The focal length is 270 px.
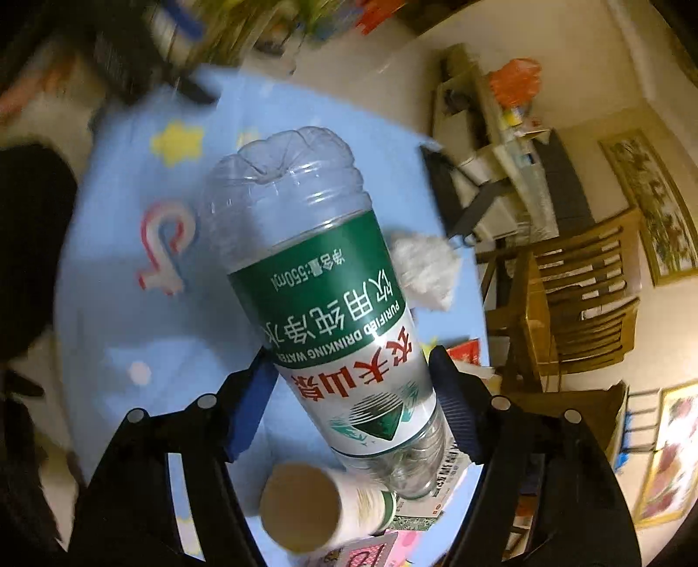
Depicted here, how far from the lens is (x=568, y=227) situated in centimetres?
178.2

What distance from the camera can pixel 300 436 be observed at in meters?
0.14

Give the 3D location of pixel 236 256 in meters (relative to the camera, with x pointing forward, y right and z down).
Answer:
(0.080, -0.037, -0.008)

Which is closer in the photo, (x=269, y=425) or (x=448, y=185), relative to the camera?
(x=269, y=425)

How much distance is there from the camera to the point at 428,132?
1.37 meters

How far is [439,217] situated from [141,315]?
298mm

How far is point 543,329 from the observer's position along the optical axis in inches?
29.33

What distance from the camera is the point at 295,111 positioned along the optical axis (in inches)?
7.47

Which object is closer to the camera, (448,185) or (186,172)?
(186,172)

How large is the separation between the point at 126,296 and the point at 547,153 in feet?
11.04

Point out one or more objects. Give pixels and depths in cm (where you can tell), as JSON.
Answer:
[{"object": "crumpled white tissue", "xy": [425, 271], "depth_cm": 19.3}, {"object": "clear plastic bottle", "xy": [332, 314]}, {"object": "paper cup", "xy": [314, 510]}]

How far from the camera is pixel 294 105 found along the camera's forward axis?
0.19 metres

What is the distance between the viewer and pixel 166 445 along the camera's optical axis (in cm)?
5.5

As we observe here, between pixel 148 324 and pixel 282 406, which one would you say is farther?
pixel 282 406

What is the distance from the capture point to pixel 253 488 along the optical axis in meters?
0.12

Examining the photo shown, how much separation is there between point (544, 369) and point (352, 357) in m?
0.93

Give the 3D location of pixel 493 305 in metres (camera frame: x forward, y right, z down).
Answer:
(1.413, 0.816, 0.138)

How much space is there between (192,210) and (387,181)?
179mm
